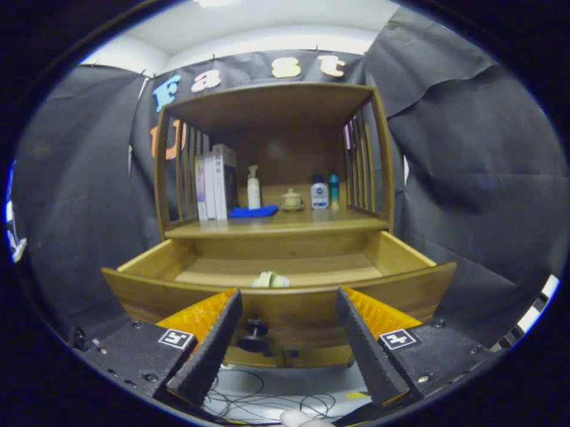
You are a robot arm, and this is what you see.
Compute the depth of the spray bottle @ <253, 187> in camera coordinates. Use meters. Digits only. 0.681
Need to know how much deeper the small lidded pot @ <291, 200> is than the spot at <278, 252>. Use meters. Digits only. 0.149
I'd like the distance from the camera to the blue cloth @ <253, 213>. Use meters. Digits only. 0.597
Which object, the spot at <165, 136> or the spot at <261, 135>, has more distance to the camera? spot at <261, 135>
